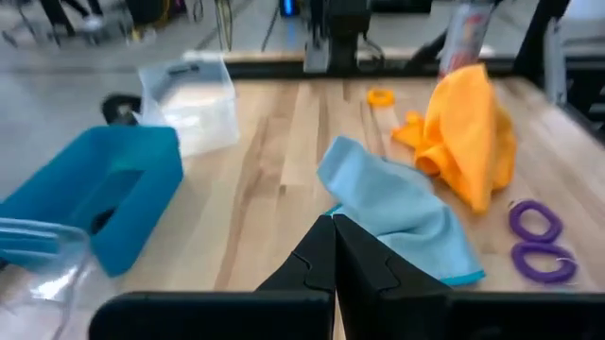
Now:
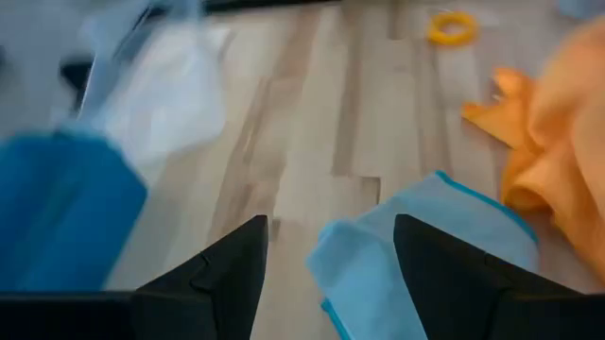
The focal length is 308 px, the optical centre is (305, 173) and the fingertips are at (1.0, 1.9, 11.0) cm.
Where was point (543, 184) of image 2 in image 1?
[433, 154]
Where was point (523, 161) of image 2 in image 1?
[423, 149]
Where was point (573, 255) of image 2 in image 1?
[452, 193]
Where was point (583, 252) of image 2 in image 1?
[456, 189]
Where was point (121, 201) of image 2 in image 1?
[172, 172]
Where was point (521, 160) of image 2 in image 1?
[422, 151]
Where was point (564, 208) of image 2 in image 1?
[444, 166]
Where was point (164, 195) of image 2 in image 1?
[195, 178]
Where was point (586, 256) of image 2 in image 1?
[457, 191]
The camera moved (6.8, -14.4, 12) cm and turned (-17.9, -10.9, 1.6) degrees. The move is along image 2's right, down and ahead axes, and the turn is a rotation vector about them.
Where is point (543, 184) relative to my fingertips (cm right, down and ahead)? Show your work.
Match in image 1: (433, 154)
Lens distortion: small
Without the rotation = (433, 154) rotated by (17.9, 10.9, -1.6) degrees = (521, 38)
Shift in y = 38 - 184 = -146 px
Pixels from centre = 38 - 173 = -135 px
Depth = (focal length * move down - pixels from centre * move ahead) / shift = (308 * (-14.4) - (-135) * 12) / (-146) = (-4435.2 - (-1620)) / (-146) = -2815.2 / (-146) = 19.3 cm
Right of the camera ≈ 15.2 cm
Down from the camera ≈ 0.7 cm
Offset = (right, down, depth) - fingertips = (15.2, 0.7, 19.3) - (1.0, 1.9, 11.0) = (14.2, -1.2, 8.3) cm
If I closed now, would that point be between the fingertips? no
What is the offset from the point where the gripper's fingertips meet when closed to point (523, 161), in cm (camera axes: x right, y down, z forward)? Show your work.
Match in image 1: (423, 149)
Lens distortion: small
Without the rotation = (423, 149) rotated by (17.9, 10.9, -1.6) degrees = (509, 33)
Shift in y = 33 - 161 = -128 px
Pixels from centre = 33 - 173 = -140 px
Depth = (focal length * move down - pixels from centre * move ahead) / shift = (308 * (-14.4) - (-140) * 12) / (-128) = (-4435.2 - (-1680)) / (-128) = -2755.2 / (-128) = 21.5 cm
Right of the camera ≈ 15.4 cm
Down from the camera ≈ -0.8 cm
Offset = (right, down, depth) - fingertips = (15.4, -0.8, 21.5) - (1.0, 1.9, 11.0) = (14.4, -2.7, 10.5) cm
If I closed now, would that point be between the fingertips? no
